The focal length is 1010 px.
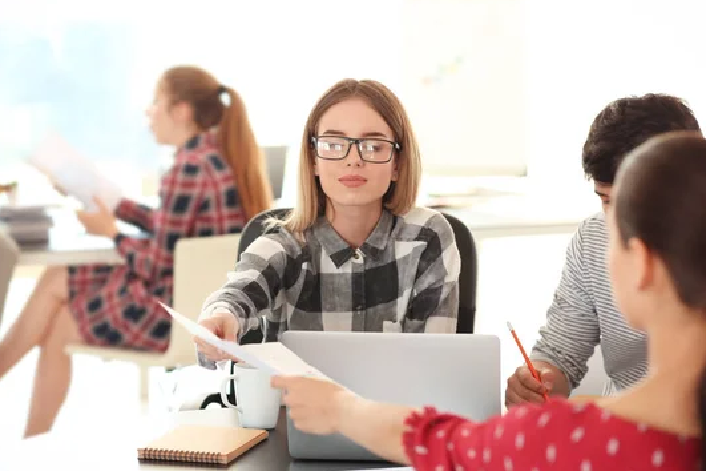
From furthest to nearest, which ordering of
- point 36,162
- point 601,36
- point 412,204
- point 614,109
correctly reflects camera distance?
point 601,36 → point 36,162 → point 412,204 → point 614,109

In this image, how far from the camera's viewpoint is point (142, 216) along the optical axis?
3.72 meters

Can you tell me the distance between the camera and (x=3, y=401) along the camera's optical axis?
3.82m

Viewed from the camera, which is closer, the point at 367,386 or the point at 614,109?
the point at 367,386

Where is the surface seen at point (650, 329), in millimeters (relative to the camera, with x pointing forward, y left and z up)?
(880, -259, -82)

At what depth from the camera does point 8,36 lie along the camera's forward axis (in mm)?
4052

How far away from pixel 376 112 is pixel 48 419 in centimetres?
242

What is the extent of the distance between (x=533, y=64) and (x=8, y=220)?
3042 millimetres

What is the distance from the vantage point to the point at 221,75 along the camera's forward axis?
4996 millimetres

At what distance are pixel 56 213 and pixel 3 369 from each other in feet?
2.09

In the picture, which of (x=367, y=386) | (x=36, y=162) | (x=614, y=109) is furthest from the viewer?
(x=36, y=162)

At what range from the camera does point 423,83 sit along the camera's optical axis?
205 inches

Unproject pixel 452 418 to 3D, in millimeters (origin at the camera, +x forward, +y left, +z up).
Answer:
(968, -96, -175)

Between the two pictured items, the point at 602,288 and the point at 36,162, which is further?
the point at 36,162

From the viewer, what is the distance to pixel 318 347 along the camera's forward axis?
1.21m

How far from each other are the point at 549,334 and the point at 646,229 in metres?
0.94

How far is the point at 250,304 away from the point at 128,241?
209 centimetres

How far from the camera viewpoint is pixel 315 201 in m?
1.82

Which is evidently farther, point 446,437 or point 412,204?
point 412,204

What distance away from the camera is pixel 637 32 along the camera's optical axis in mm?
5239

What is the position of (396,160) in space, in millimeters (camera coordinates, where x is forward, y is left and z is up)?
(1844, -80, 137)

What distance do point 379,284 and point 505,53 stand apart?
3738mm

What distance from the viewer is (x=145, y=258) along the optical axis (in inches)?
141
